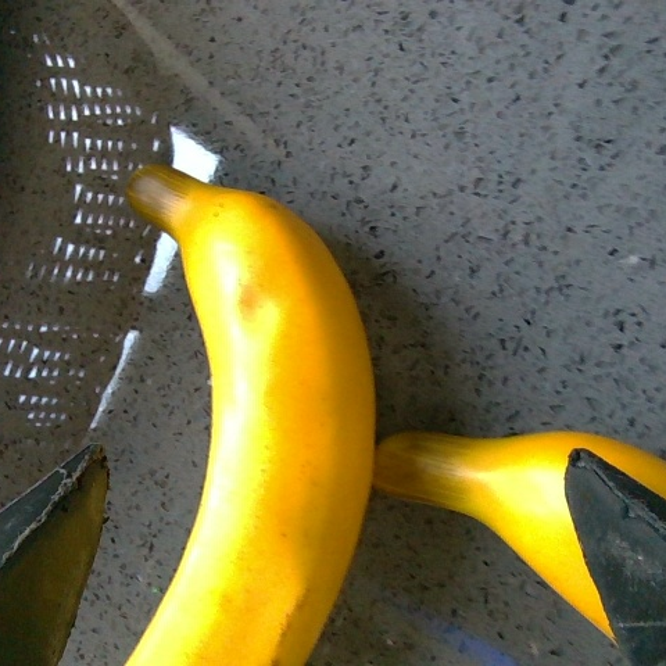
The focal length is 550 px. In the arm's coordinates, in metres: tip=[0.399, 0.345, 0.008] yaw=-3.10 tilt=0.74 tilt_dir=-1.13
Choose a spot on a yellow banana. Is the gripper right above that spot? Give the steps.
Yellow banana: at (505, 482)
Spot straight below the gripper: (358, 457)
Offset right in the picture ≈ 0.031 m
Offset up in the picture ≈ -0.004 m
Picture right, in the arm's axes = (cos(yaw), sin(yaw)) = (cos(-3.10), sin(-3.10)) = (-0.999, -0.042)
Picture up, in the arm's axes = (-sin(yaw), cos(yaw)) = (0.042, -0.999)
Move = offset right · picture right + offset up · picture up = 0.031 · (-0.999, -0.042) + (-0.004) · (0.042, -0.999) = (-0.031, 0.003) m
Goal = tip + move = (0.399, 0.345) + (-0.031, 0.003) = (0.368, 0.348) m
Length of the move = √((-0.031)² + 0.003²) = 0.031 m
Lined up (within 0.02 m)? 0.031 ≥ 0.02, so no
